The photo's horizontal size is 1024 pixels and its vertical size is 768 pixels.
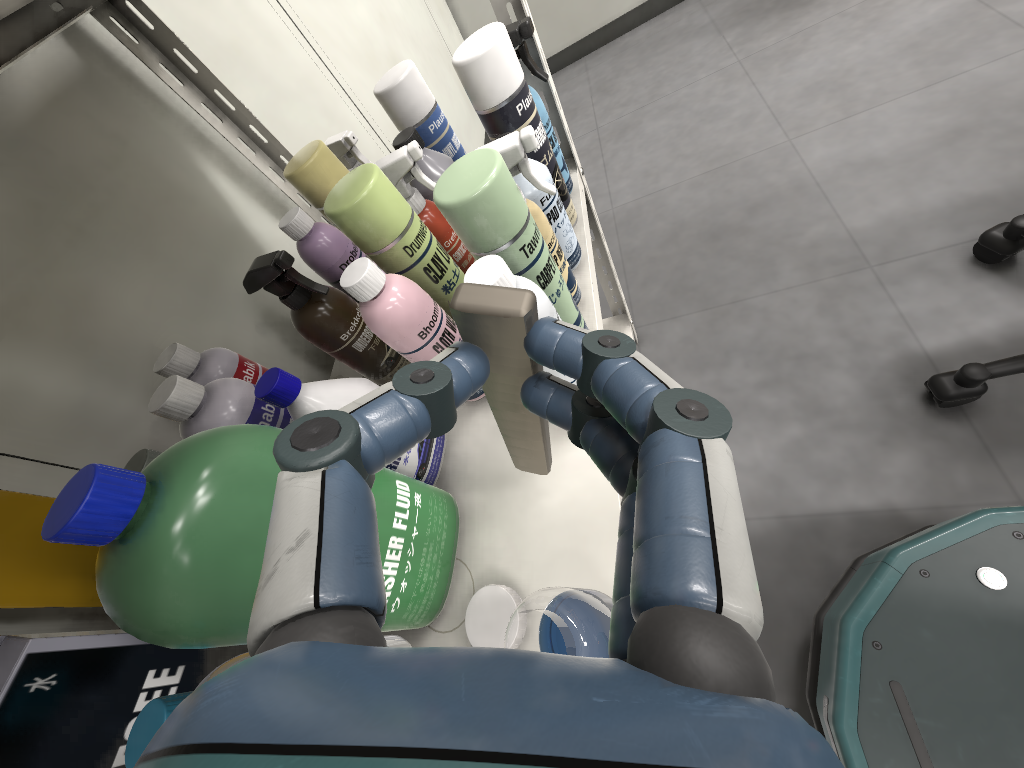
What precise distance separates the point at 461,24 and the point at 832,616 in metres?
2.397

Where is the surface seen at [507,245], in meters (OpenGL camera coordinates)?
(-0.003, 0.103, -0.281)

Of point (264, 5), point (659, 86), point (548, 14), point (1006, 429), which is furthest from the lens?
point (548, 14)

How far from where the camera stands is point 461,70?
1.192 feet

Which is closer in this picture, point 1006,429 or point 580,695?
point 580,695

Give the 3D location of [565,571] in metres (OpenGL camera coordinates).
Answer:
(0.047, -0.163, -0.327)

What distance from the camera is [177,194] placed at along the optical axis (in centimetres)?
51.1

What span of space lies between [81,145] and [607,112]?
64.10 inches

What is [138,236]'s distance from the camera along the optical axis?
0.461m

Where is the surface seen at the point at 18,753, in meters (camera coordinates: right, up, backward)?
(-0.283, -0.212, -0.216)

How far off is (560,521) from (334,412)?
0.302 metres

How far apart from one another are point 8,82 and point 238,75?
0.329 meters

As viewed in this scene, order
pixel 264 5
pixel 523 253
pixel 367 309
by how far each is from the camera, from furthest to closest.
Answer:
pixel 264 5 → pixel 367 309 → pixel 523 253

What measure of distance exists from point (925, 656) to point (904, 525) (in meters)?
0.311

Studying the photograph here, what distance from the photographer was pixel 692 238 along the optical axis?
1.061m

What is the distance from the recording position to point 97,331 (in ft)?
1.345

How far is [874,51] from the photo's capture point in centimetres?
107.3

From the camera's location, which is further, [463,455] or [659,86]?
[659,86]

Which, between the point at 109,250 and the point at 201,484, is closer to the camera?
the point at 201,484

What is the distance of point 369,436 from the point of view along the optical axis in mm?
84

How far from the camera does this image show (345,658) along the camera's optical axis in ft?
0.139

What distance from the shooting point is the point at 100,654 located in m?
0.252

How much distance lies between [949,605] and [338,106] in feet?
4.272
